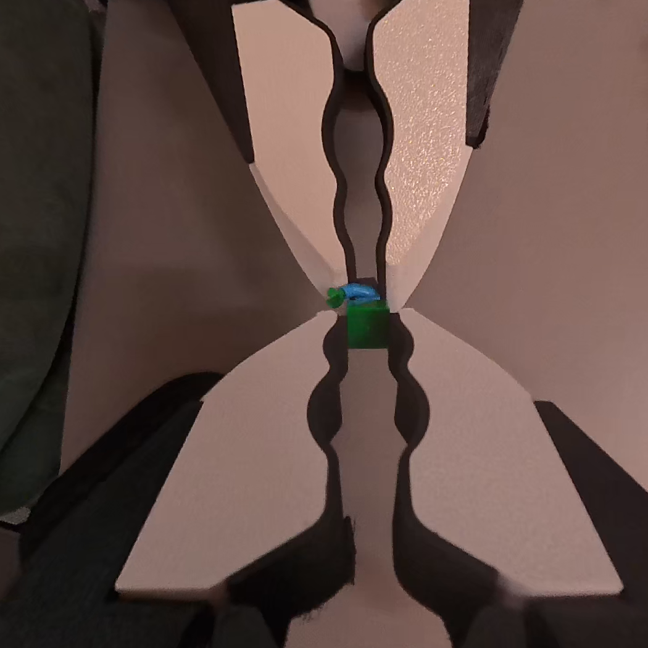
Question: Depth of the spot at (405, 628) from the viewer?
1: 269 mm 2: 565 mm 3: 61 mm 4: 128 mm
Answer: 1

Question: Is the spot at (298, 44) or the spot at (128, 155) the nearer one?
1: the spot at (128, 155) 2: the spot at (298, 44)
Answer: 2

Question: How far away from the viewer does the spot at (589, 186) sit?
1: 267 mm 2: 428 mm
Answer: 1

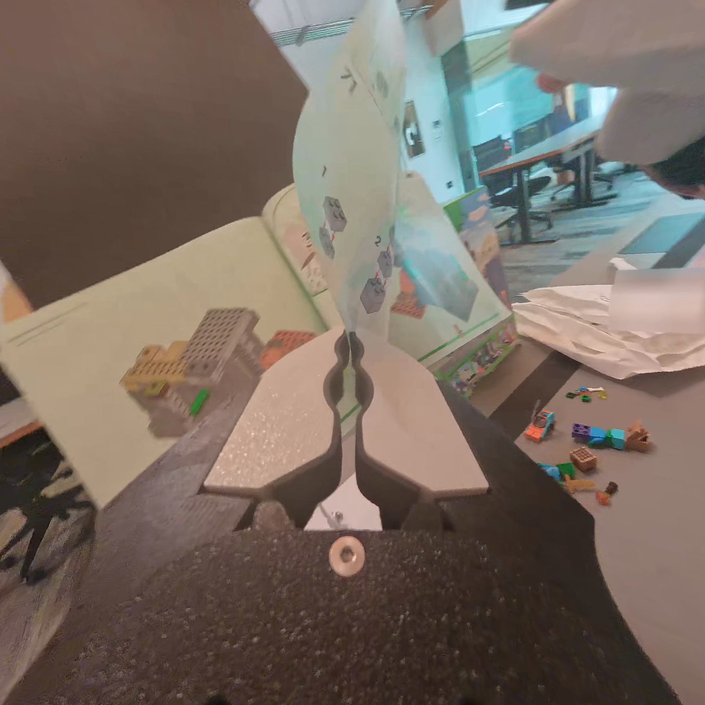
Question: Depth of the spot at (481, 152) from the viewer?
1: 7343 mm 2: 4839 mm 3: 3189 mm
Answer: 3

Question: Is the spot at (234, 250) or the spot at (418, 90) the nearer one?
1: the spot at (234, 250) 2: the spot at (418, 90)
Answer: 1

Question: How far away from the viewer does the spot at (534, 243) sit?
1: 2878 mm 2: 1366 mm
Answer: 1

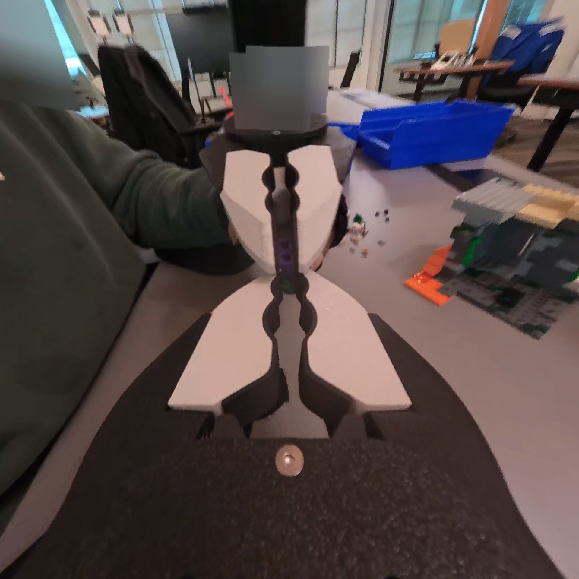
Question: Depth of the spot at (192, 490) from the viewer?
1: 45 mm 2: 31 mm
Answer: 1

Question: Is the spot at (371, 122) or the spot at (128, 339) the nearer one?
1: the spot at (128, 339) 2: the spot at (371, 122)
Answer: 1

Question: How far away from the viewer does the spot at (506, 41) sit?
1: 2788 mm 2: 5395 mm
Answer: 1

